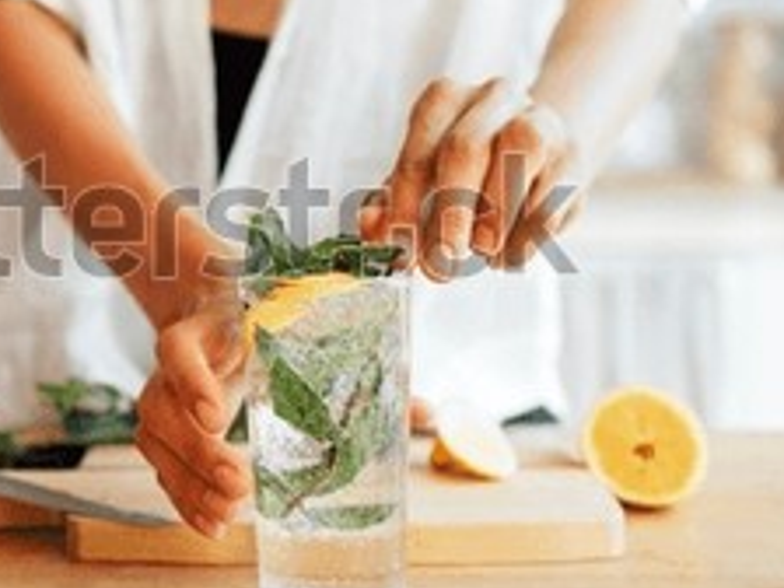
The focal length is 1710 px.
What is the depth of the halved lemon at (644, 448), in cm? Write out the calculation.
Edge pixels: (581, 449), (708, 449)
Physical size ≈ 6.2 cm
Size in the image = 708 - 581 = 127 px
Depth = focal length * physical size / size in the image = 1710 * 6.2 / 127 = 83.5 cm
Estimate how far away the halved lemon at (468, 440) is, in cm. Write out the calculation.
Edge pixels: (429, 456), (518, 456)
Physical size ≈ 4.3 cm
Size in the image = 518 - 429 = 89 px
Depth = focal length * physical size / size in the image = 1710 * 4.3 / 89 = 82.6 cm
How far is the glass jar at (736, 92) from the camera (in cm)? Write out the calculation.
Edge pixels: (743, 18), (743, 186)
Physical size ≈ 23.8 cm
Size in the image = 186 - 18 = 168 px
Depth = focal length * physical size / size in the image = 1710 * 23.8 / 168 = 242.2 cm
